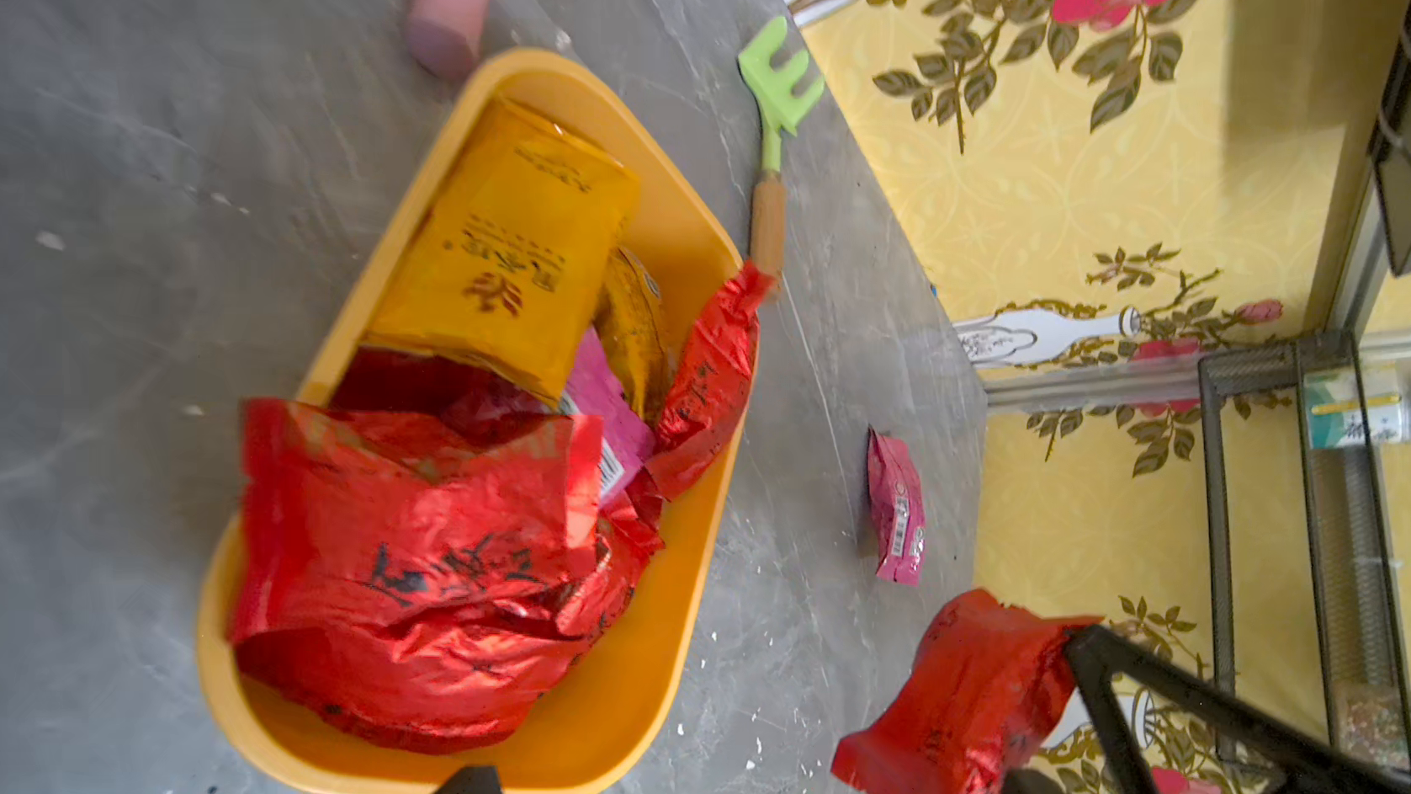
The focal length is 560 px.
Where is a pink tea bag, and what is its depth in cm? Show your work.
Position in the image: (895, 480)
Endpoints: (891, 437), (903, 584)
Apparent size = sqrt((903 - 891)^2 + (584 - 437)^2) = 147 px
Physical size ≈ 13.4 cm
Distance from the camera = focal length * physical size / apparent size = 560 * 13.4 / 147 = 51.0 cm
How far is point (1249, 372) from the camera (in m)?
0.691
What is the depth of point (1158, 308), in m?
0.707
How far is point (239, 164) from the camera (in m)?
0.186
